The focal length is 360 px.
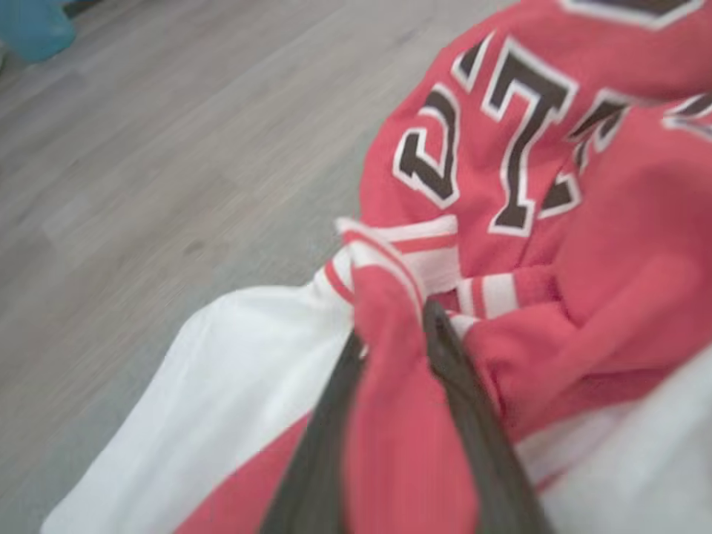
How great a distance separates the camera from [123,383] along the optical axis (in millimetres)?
603

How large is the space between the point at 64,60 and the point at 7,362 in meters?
1.16

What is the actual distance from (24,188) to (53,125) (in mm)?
237

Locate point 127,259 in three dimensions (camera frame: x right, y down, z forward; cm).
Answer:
(-43.0, -1.2, 73.6)

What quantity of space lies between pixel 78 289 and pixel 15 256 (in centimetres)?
21.9

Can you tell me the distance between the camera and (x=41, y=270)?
78.2 centimetres

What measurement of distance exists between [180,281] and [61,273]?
0.27m

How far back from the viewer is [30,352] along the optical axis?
2.204 ft

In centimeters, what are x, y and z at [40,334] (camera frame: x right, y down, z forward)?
(-56.0, 12.0, 69.0)

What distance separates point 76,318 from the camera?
0.70 metres

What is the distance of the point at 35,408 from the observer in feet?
1.99

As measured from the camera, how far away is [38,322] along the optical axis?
2.321ft

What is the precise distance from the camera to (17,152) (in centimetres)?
104.7

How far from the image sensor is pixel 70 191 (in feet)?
2.99

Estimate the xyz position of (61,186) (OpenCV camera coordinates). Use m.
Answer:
(-0.694, -0.190, 0.930)

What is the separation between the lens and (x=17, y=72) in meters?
1.31

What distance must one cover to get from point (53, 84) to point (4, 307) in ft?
2.81
